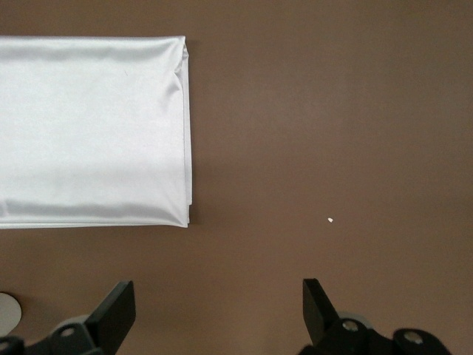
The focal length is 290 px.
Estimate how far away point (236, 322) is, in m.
0.602
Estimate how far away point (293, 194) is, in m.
0.563
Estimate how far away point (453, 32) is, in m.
0.525
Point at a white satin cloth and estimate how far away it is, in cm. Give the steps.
Position in the image: (96, 125)
Edge pixels: (95, 38), (95, 225)
Size in the image = 225 − 38 = 187 px
Actual size ≈ 34.5 cm
Depth = focal length × actual size / size in the image = 290 × 34.5 / 187 = 53.5 cm
